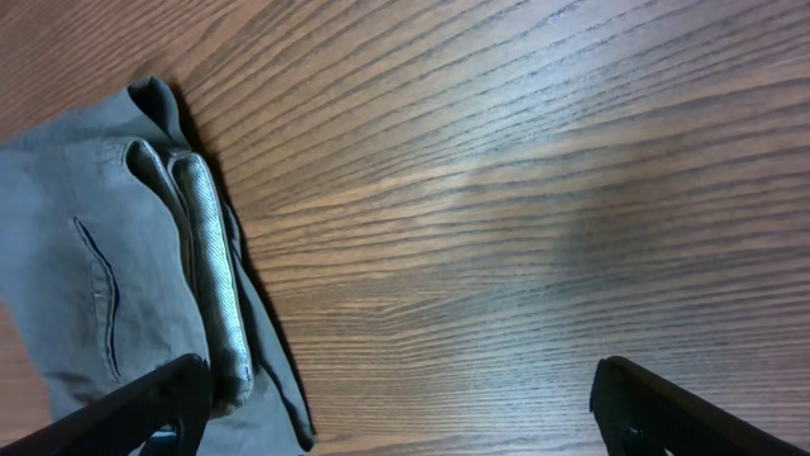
**Question:** How far is it from the fingertips to the grey cloth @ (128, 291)?
(A) 179 mm
(B) 468 mm
(C) 289 mm
(D) 758 mm
**Answer:** (C)

